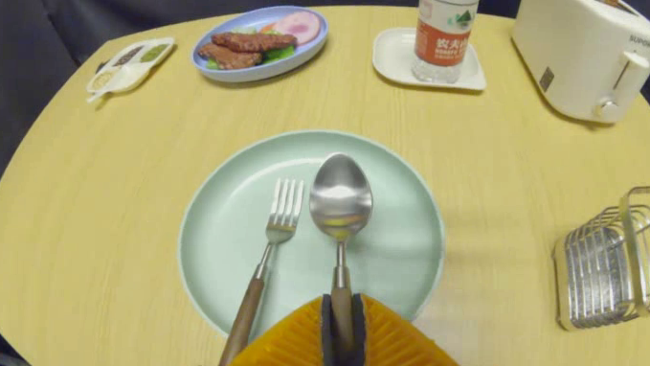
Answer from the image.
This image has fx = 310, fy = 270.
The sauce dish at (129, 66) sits 43.1 centimeters from the camera.
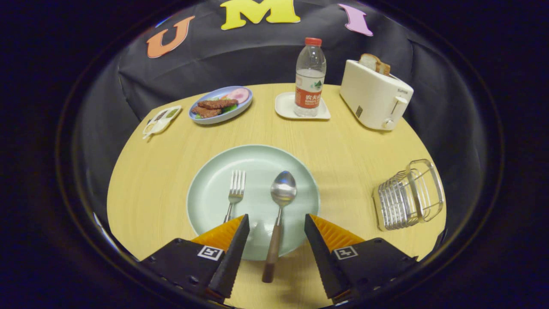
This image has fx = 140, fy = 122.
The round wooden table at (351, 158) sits 25.7 centimeters from the camera.
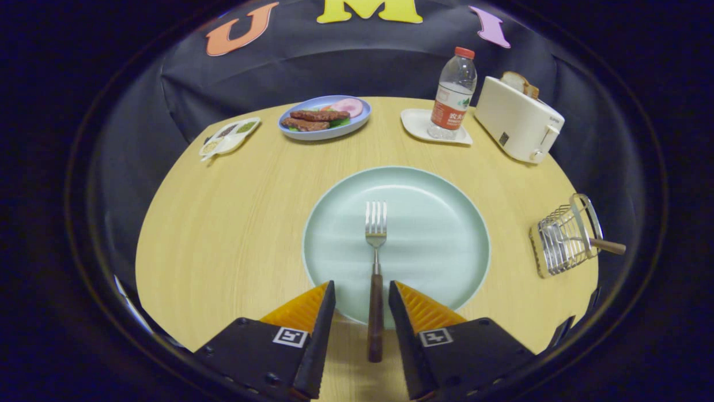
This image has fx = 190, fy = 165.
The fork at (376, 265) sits 17.3 centimeters from the camera.
